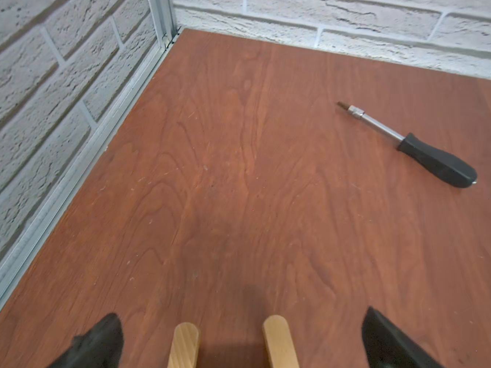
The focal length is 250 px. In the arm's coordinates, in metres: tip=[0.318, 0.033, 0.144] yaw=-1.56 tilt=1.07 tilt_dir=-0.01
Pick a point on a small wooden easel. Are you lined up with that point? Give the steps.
Small wooden easel: at (180, 355)
Spot straight below the gripper: (239, 342)
Offset right in the image ≈ -0.042 m
Offset up in the image ≈ -0.009 m
Image right, in the arm's axes = (cos(yaw), sin(yaw)) = (cos(-1.56), sin(-1.56)) = (0.011, -1.000)
Image up, in the arm's axes = (-sin(yaw), cos(yaw)) = (1.000, 0.011)
Move = offset right · image right + offset up · image up = -0.042 · (0.011, -1.000) + (-0.009) · (1.000, 0.011) = (-0.009, 0.042) m
Goal = tip + move = (0.318, 0.033) + (-0.009, 0.042) = (0.309, 0.075) m
Length of the move = √((-0.009)² + 0.042²) = 0.043 m
Lined up (within 0.02 m)? 0.043 ≥ 0.02, so no
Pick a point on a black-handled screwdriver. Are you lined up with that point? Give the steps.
Black-handled screwdriver: at (443, 164)
Spot straight below the gripper: (239, 342)
Offset right in the image ≈ 0.240 m
Offset up in the image ≈ 0.166 m
Image right, in the arm's axes = (cos(yaw), sin(yaw)) = (cos(-1.56), sin(-1.56)) = (0.011, -1.000)
Image up, in the arm's axes = (-sin(yaw), cos(yaw)) = (1.000, 0.011)
Move = offset right · image right + offset up · image up = 0.240 · (0.011, -1.000) + 0.166 · (1.000, 0.011) = (0.169, -0.238) m
Goal = tip + move = (0.318, 0.033) + (0.169, -0.238) = (0.487, -0.205) m
Length of the move = √(0.169² + (-0.238)²) = 0.292 m
Lined up (within 0.02 m)? 0.292 ≥ 0.02, so no
